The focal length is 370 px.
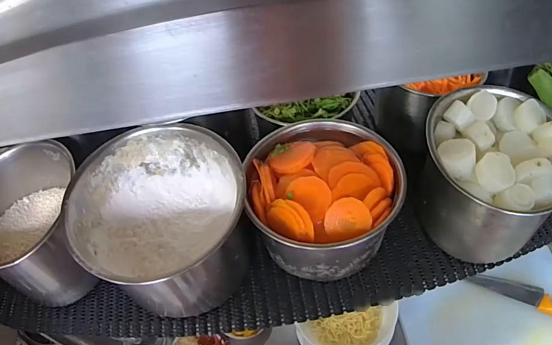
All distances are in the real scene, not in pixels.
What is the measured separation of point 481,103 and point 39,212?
47.0cm

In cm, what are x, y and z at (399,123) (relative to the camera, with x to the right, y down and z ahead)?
(14.2, -5.4, 41.0)

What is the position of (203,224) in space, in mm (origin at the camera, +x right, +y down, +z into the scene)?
(-70, 51, 357)

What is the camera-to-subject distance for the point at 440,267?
33.0cm

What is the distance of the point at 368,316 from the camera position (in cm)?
65.1

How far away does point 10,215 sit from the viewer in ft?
1.124

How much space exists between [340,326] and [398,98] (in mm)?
452

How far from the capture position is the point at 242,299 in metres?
0.335

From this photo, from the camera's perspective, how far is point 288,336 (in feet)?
2.252

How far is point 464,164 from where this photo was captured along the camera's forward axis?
275 millimetres

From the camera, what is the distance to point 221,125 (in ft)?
1.240

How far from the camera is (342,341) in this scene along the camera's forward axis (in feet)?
2.137

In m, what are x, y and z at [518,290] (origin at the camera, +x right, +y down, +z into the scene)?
(0.503, 0.273, 0.638)

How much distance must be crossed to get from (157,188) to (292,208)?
16.2cm

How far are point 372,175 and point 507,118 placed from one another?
0.151 metres

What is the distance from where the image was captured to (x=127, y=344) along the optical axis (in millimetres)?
684
